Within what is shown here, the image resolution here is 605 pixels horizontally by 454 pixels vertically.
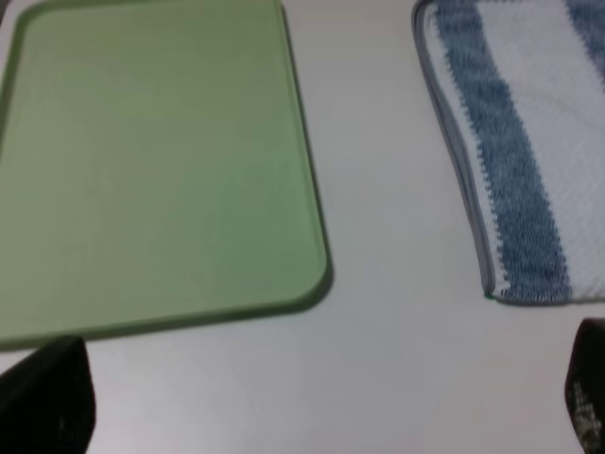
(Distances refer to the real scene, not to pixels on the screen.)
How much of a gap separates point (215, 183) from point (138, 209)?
6.2 centimetres

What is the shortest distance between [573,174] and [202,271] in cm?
29.9

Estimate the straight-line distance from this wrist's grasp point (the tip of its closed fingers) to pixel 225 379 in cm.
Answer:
26.7

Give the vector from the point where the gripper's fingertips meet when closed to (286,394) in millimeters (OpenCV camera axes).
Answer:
(-17, 75, 246)

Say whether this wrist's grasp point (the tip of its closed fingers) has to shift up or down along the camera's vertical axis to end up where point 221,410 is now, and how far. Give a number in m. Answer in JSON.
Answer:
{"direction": "down", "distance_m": 0.084}

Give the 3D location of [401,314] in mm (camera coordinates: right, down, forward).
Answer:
(65, 58, 400)

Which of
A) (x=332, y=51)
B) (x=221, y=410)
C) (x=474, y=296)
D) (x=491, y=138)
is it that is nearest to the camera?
(x=221, y=410)

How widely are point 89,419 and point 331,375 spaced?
0.876 ft

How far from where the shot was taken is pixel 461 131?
479mm

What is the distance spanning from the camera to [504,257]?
411 mm

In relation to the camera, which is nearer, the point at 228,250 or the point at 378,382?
the point at 378,382

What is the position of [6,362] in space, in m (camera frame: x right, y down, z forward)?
(-0.200, 0.087, 0.383)

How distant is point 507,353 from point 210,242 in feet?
0.731

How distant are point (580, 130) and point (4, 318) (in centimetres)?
46.1

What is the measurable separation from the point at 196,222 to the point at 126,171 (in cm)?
8.0

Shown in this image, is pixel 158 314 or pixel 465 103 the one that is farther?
pixel 465 103

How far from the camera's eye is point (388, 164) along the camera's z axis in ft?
1.559

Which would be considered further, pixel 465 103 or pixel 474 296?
pixel 465 103

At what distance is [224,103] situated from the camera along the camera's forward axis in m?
0.513

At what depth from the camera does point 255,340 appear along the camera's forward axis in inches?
15.36

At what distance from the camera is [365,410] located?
0.363 metres

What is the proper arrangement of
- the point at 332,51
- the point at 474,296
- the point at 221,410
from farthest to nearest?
the point at 332,51, the point at 474,296, the point at 221,410

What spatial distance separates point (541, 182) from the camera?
454 mm

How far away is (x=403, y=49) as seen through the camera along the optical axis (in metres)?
0.553

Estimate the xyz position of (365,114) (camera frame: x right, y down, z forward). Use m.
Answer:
(0.051, -0.102, 0.507)

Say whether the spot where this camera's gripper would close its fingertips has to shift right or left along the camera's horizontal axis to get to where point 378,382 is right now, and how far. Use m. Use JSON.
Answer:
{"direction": "right", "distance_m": 0.043}

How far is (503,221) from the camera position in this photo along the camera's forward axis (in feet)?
1.408
